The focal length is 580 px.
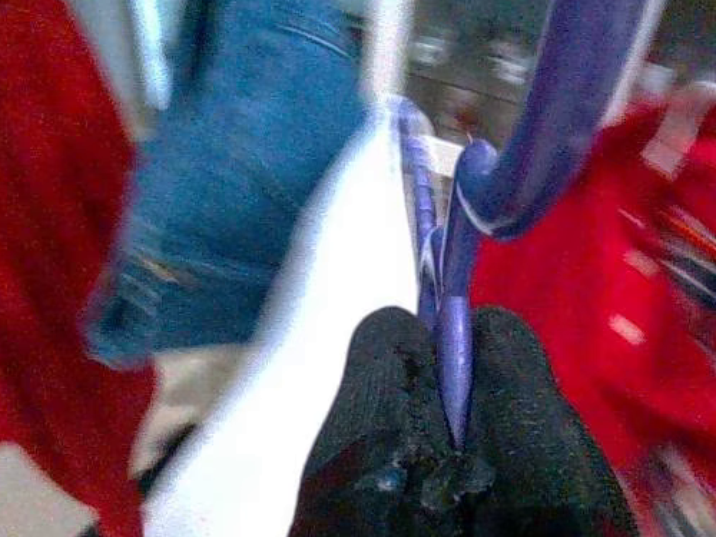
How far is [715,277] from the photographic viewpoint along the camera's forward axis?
0.263 meters

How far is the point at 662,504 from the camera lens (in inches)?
11.23

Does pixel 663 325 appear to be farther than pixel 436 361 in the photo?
Yes

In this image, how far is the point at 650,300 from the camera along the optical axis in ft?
0.958

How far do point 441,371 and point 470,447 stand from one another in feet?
0.043

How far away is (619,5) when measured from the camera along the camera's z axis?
1.83 inches

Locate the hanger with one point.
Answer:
[540, 141]

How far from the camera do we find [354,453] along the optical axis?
0.203 ft

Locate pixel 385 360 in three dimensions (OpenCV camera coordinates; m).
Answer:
(0.004, 0.012, 0.074)

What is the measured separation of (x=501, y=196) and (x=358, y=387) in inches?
1.13

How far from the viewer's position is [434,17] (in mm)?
865

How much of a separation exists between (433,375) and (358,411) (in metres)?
0.012

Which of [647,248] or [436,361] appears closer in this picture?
[436,361]

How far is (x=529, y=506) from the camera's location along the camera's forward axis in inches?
2.25

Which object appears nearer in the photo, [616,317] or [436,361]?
[436,361]

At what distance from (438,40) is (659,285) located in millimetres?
693

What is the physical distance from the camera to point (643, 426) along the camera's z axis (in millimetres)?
287

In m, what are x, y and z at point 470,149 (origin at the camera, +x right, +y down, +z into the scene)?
(0.015, -0.015, 0.074)
